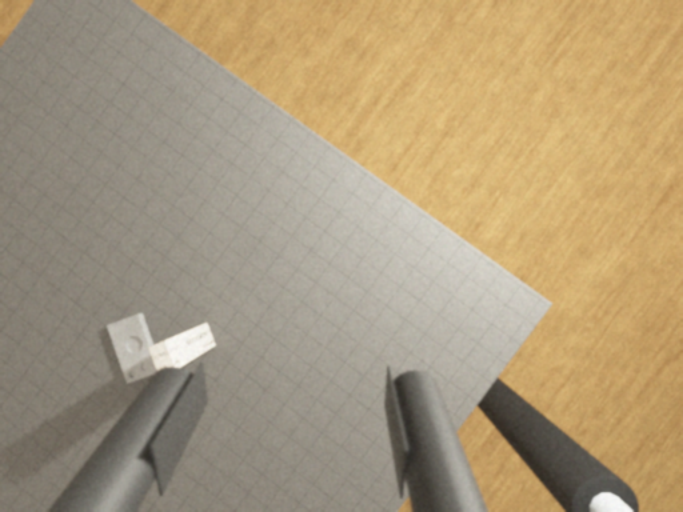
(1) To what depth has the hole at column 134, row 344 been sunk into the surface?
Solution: 0.4 cm
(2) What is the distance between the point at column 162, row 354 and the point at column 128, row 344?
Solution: 15.7 cm
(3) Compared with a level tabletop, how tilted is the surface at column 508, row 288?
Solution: 0°
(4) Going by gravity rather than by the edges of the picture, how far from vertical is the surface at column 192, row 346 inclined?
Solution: 0°
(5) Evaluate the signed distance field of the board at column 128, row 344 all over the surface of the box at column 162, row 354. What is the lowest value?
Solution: 6.5 cm
